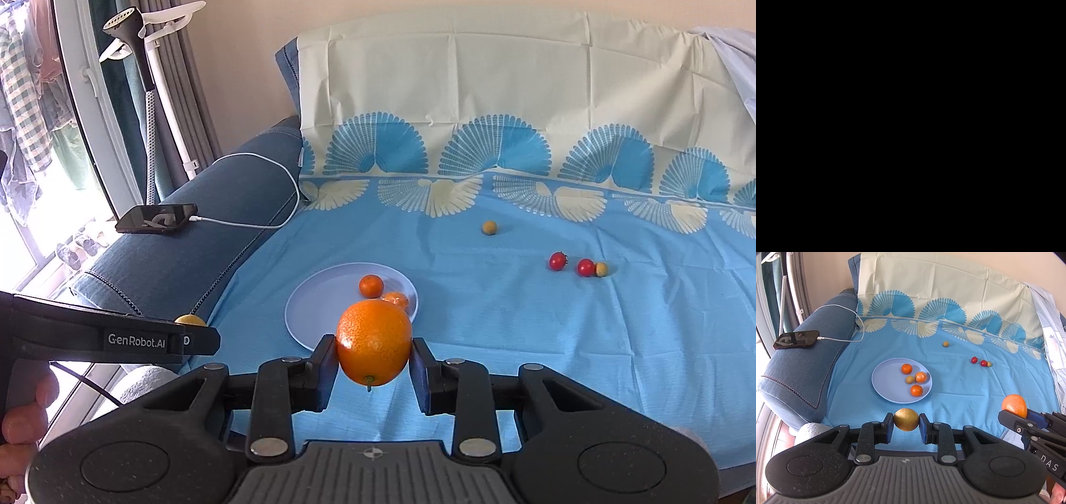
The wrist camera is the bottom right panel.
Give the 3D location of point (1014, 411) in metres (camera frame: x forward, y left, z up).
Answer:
(0.135, -0.129, -0.036)

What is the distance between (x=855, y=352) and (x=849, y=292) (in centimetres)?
45.9

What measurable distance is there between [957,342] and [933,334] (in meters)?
0.13

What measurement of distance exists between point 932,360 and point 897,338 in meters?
0.20

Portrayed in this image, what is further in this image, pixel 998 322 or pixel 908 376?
pixel 998 322

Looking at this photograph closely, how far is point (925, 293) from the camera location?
2.203 ft

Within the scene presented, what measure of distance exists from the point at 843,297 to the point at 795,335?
41.8cm

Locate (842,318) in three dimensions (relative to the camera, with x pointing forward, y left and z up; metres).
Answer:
(0.533, 0.277, 0.270)

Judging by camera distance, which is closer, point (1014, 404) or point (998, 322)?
point (1014, 404)

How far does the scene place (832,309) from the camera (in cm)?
51.3

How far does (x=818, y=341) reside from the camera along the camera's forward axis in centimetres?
37.9

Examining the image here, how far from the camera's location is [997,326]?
744 millimetres

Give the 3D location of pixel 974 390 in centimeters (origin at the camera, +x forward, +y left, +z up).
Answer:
(49.4, -25.0, -3.3)

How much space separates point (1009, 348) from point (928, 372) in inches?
24.92

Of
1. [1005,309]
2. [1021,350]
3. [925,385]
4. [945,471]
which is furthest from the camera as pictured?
[1021,350]

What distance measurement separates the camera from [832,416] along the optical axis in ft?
1.24

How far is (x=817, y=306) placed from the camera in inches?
33.27

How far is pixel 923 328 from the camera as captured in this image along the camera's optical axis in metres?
0.72

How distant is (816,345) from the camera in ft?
1.22

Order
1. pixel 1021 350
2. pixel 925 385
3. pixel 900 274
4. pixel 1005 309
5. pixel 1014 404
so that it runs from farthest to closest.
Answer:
1. pixel 1021 350
2. pixel 1005 309
3. pixel 900 274
4. pixel 925 385
5. pixel 1014 404

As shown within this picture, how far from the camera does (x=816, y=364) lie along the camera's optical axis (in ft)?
1.18

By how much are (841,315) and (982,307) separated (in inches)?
29.72

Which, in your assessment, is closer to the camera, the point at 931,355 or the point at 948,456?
the point at 948,456
